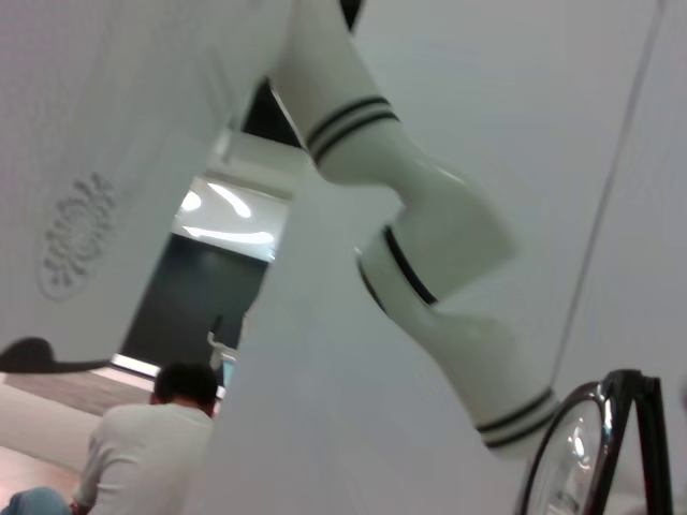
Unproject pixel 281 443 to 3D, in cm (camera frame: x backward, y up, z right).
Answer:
(-80.7, -22.9, -8.5)

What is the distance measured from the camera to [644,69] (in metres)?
0.857

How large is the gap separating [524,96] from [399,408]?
0.441 meters

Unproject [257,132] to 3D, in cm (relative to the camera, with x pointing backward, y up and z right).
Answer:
(-468.1, 91.2, -67.4)

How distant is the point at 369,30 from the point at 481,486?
622mm

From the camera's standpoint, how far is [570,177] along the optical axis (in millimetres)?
832

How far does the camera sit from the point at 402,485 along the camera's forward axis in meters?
0.780

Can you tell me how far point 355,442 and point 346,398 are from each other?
2.11 inches

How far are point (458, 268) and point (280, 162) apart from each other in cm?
409.8

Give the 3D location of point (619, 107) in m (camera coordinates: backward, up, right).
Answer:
(-0.848, 0.196, 0.348)

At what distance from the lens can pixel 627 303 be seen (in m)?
0.792

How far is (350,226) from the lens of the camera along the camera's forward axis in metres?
0.853

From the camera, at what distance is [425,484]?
777 millimetres

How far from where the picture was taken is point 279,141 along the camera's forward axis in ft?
15.232

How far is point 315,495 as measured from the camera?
790mm

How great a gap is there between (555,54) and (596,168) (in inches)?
6.70

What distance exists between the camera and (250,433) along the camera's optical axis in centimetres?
81.5

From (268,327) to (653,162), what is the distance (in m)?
0.529
